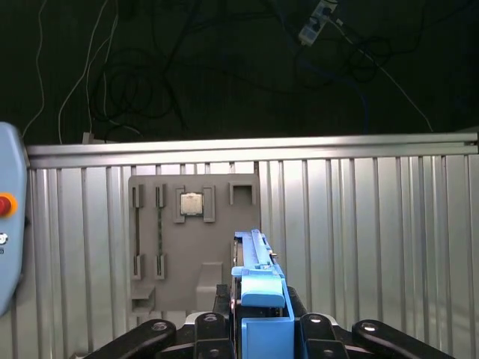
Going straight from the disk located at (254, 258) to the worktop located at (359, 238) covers 382 millimetres.
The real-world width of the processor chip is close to 34 millimetres.
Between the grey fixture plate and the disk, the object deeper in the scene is the grey fixture plate.
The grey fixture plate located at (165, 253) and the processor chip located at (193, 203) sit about 93 millimetres from each other.
